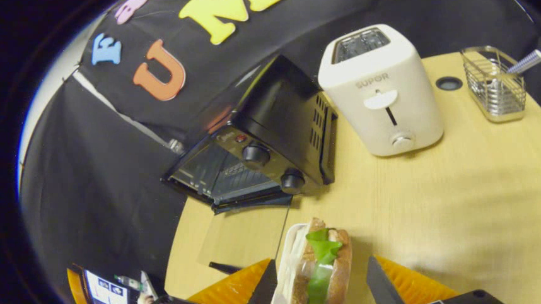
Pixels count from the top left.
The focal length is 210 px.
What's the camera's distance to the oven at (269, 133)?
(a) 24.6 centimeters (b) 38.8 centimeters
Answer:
a
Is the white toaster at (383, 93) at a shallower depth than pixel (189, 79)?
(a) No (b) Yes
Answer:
b
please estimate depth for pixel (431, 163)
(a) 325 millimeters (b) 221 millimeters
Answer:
b
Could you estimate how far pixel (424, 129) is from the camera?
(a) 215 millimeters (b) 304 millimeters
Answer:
a
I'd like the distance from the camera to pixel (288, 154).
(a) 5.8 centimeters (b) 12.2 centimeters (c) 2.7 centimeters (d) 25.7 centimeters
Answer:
d
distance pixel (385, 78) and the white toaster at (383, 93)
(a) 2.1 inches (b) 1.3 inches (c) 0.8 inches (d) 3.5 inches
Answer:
c
